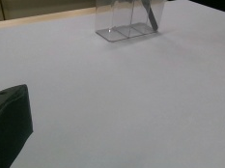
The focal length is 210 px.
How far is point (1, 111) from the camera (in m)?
0.07
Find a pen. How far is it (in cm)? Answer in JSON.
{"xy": [144, 1], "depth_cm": 37.5}
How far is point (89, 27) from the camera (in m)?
0.43
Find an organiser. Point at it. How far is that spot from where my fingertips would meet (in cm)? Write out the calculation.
Where the fingertips would meet: pixel (127, 92), depth ≈ 11.4 cm
Organiser: pixel (129, 8), depth ≈ 36.5 cm
Ahead = object depth − fingertip depth = 36.5 − 11.4 = 25.1 cm
Right of the fingertips ≈ 2.4 cm
Down from the fingertips ≈ -13.0 cm
Total distance = √(ahead² + right² + down²) = √(25.1² + 2.4² + (-13.0)²) = 28.4 cm
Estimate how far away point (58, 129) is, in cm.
21.2
